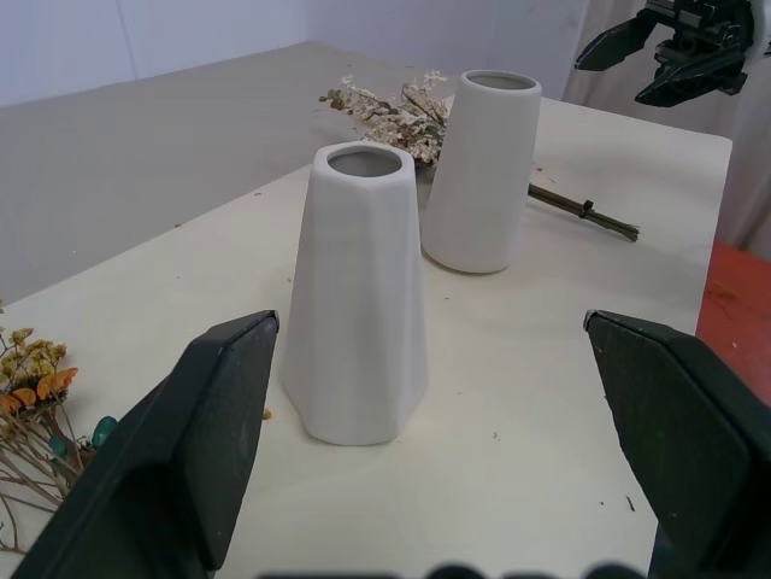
[request] How far should the jaws open to grab the cone vase?
[reply] It's about 0.060 meters across.
[request] Please report the distance between the lens and the cone vase.
[reply] It's 0.195 meters away.
